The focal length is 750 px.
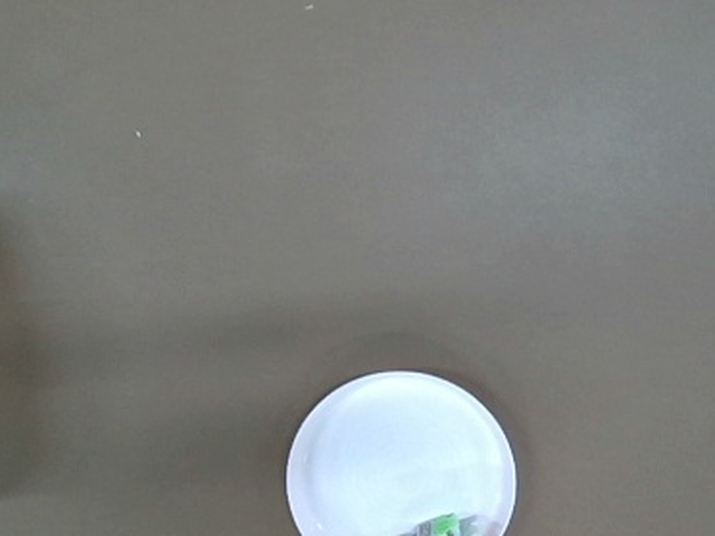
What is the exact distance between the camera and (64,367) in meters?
0.628

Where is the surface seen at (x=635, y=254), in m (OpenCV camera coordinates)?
(0.217, -0.011, 0.565)

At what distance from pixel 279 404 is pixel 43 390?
0.196 m

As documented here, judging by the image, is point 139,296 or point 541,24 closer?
point 541,24

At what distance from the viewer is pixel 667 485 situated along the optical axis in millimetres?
575

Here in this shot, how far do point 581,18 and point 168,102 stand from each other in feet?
1.064

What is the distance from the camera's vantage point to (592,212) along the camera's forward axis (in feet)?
1.861

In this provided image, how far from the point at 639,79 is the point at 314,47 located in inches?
9.83

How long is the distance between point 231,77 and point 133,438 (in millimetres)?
303

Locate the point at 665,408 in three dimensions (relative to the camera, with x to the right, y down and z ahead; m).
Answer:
(0.247, 0.112, 0.571)

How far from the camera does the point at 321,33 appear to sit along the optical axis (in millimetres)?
583

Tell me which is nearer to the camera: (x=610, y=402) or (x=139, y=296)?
(x=610, y=402)

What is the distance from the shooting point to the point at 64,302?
0.624 meters

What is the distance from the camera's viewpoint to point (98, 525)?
2.083ft

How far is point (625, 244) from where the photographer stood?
566mm

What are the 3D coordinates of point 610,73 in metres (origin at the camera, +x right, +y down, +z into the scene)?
(0.193, -0.148, 0.558)

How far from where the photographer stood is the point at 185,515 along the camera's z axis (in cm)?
62.6

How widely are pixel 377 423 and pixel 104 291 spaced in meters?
0.244

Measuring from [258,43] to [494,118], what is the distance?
0.191 m

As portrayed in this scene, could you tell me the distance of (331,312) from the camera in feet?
1.963

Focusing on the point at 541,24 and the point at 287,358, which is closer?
the point at 541,24
